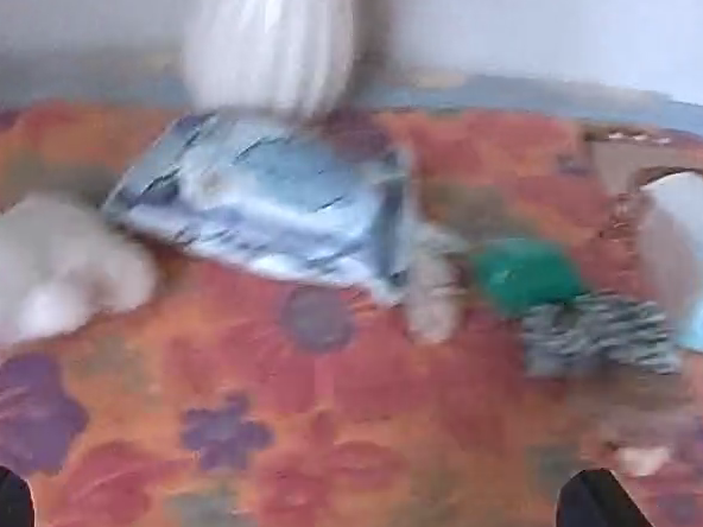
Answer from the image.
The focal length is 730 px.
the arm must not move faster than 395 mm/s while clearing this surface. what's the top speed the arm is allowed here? the arm can go up to 395 mm/s.
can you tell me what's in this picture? it's a blurry view of a bright flowery cloth with a shiny packet, a white ribbed object and some small odds and ends scattered on it.
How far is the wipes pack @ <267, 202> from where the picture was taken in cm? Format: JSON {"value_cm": 29.4}
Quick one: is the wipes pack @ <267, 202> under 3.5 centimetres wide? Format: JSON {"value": false}
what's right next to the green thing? a black-and-white bunched-up item
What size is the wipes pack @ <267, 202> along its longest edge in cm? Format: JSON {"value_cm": 12.2}
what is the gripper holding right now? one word nothing
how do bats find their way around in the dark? most bats use echolocation, making sounds and listening for the echoes.
